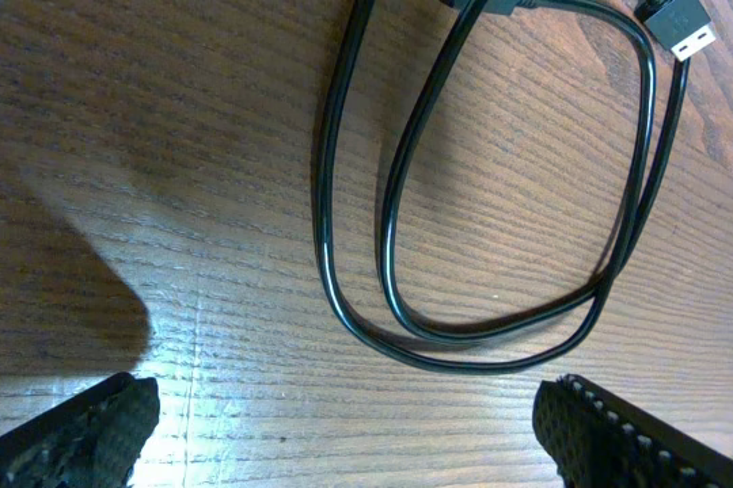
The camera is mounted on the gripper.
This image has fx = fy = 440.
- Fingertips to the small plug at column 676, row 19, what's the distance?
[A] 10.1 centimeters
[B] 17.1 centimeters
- B
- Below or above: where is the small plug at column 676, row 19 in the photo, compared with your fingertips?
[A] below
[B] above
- B
